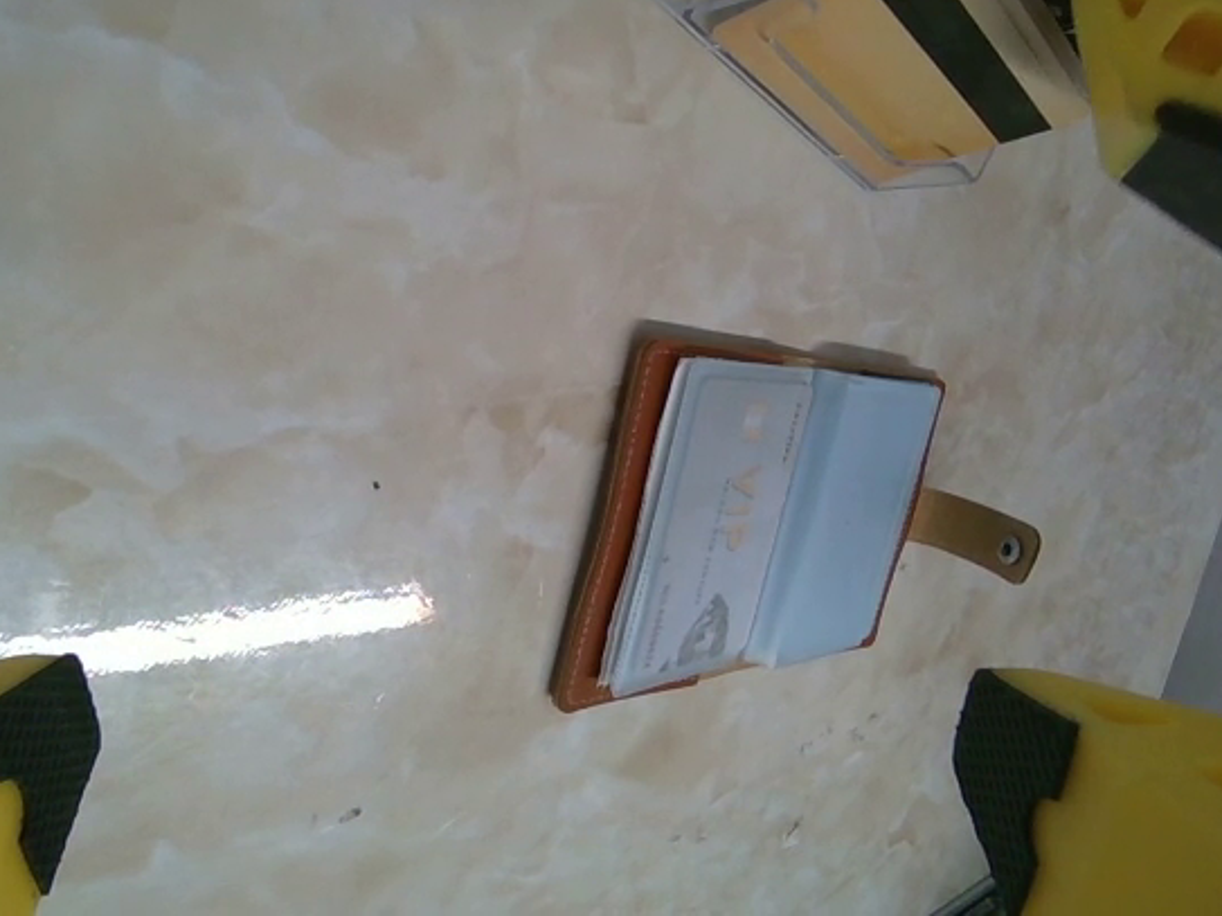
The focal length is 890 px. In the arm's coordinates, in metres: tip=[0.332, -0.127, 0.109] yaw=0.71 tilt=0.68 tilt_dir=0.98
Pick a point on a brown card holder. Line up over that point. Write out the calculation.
Brown card holder: at (950, 523)
Going straight down, the gripper lands at: (210, 450)
Gap right in the picture ≈ 0.255 m
Gap up in the picture ≈ -0.079 m
Picture right, in the arm's axes = (cos(yaw), sin(yaw)) = (cos(0.71), sin(0.71)) = (0.758, 0.652)
Picture up, in the arm's axes = (-sin(yaw), cos(yaw)) = (-0.652, 0.758)
Move = gap right × picture right + gap up × picture up = 0.255 × (0.758, 0.652) + (-0.079) × (-0.652, 0.758) = (0.245, 0.106) m
Target = tip + move = (0.332, -0.127) + (0.245, 0.106) = (0.577, -0.021) m
Length of the move = √(0.245² + 0.106²) = 0.267 m
Lined up before the move (within 0.02 m)? 0.267 ≥ 0.02, so no
